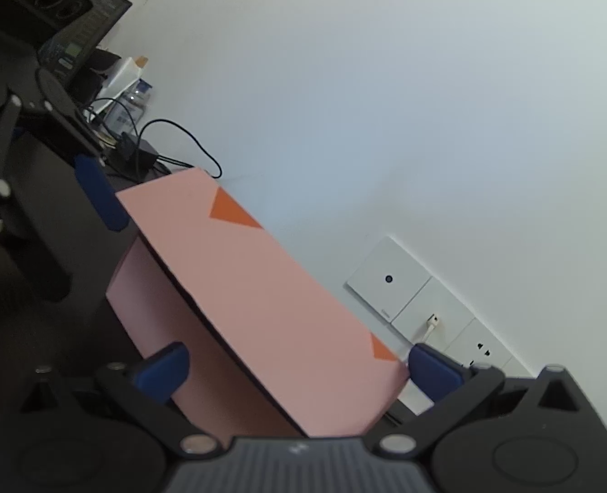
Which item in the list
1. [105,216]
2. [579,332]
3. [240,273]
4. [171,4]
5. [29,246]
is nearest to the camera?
[29,246]

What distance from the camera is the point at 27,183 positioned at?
0.759ft

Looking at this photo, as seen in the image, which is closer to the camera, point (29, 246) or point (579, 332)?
point (29, 246)

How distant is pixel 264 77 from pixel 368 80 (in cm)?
18.7

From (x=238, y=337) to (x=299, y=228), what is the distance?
0.39 meters

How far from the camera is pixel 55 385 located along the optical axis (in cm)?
6.5

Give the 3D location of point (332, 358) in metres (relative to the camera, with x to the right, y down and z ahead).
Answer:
(0.011, 0.043, 0.126)

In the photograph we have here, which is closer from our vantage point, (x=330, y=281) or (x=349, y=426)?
(x=349, y=426)

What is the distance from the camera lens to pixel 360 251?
0.48 metres

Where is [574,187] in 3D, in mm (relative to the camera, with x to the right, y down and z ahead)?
(412, -97, 384)

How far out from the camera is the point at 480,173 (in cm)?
43.3

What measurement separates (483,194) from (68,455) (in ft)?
1.66

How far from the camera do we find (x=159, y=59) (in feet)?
2.10

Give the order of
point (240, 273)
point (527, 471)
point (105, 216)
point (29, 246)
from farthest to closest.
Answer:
point (105, 216)
point (240, 273)
point (29, 246)
point (527, 471)

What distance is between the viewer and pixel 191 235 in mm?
151

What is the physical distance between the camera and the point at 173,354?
0.11 m

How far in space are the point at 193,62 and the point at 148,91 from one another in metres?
0.12

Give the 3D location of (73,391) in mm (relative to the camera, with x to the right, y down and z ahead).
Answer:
(-62, 38, 69)

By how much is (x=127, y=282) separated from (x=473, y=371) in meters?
0.20

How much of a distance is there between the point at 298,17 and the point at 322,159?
0.31 meters

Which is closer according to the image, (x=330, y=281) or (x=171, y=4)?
(x=330, y=281)

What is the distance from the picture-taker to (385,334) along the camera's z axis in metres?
0.46

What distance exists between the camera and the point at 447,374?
100 millimetres
